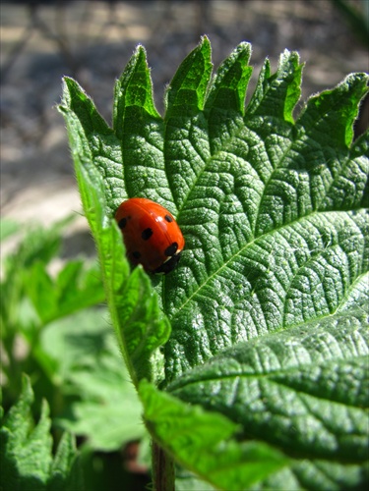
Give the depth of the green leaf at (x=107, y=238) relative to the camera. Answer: 6.1 cm
